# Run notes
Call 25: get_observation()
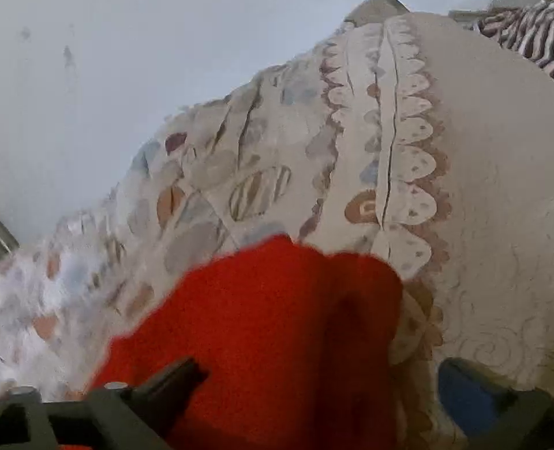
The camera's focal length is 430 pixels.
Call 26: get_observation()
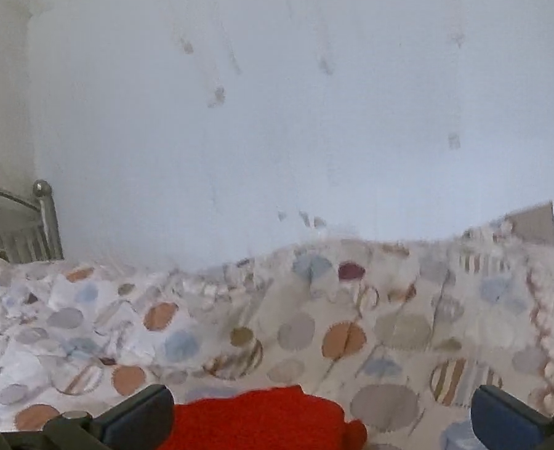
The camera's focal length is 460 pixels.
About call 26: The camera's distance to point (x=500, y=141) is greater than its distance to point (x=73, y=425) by 122.5cm.
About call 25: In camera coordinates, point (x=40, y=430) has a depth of 6.4cm.
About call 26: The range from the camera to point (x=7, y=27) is 175.8cm.
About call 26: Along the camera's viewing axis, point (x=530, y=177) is 128.3cm out.
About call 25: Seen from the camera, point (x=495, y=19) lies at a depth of 63.6cm.
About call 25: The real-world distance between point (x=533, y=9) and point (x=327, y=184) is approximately 42.1cm.
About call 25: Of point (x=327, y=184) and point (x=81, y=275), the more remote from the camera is point (x=81, y=275).
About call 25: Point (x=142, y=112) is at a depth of 150.8cm.
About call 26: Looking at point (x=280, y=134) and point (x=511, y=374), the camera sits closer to point (x=511, y=374).
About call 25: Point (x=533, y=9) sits 47.4cm from the camera.
